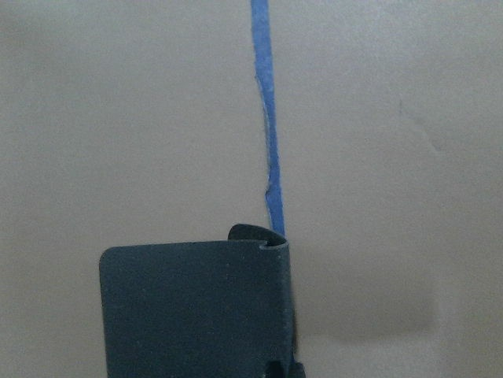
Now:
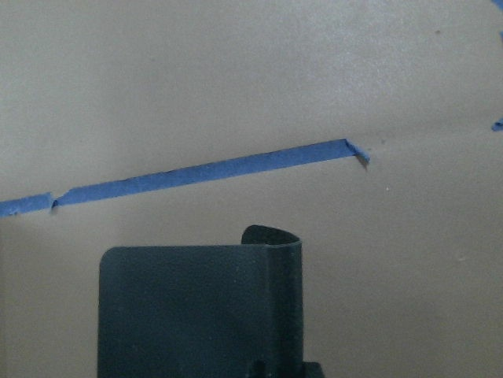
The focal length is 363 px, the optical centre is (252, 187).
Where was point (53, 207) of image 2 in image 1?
out of view
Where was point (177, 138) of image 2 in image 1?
out of view
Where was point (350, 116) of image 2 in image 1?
out of view
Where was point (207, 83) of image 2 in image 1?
out of view
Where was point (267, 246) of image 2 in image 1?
moved
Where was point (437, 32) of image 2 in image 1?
out of view
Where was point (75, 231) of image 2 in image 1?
out of view
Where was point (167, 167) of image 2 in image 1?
out of view
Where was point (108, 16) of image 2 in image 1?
out of view
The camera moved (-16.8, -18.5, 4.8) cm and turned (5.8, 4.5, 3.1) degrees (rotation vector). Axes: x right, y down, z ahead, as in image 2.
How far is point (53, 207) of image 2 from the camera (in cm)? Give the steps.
In image 1: out of view, so can't triangulate
Depth by eye ≈ 22.3 cm
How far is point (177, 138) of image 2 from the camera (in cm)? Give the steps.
In image 1: out of view, so can't triangulate
Depth by eye ≈ 21.2 cm
